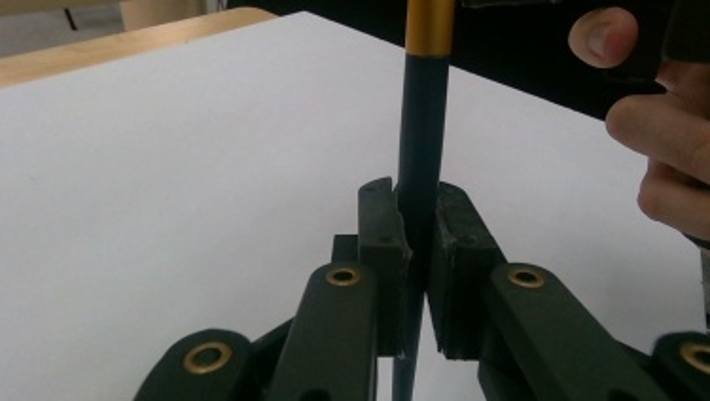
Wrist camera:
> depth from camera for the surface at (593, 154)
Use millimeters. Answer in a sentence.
Along the camera's viewing axis, the surface at (593, 154) is 375 mm out.
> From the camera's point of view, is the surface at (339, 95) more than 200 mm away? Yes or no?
yes
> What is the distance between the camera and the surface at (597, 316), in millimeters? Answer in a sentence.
The surface at (597, 316) is at a depth of 232 mm.
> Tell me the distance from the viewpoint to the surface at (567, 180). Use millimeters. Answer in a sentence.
The depth of the surface at (567, 180) is 337 mm.
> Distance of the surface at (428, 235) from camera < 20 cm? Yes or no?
yes
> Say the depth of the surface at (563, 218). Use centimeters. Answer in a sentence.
The surface at (563, 218) is at a depth of 29.9 cm.
